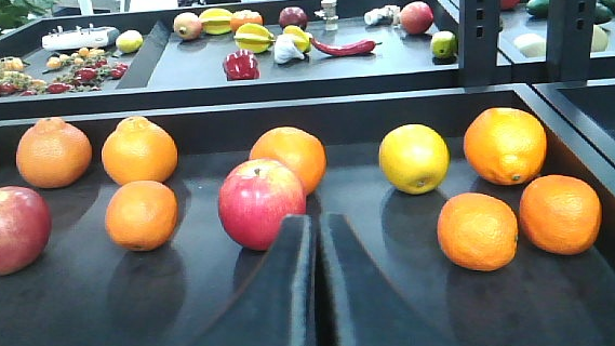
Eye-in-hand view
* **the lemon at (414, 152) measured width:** 82 millimeters
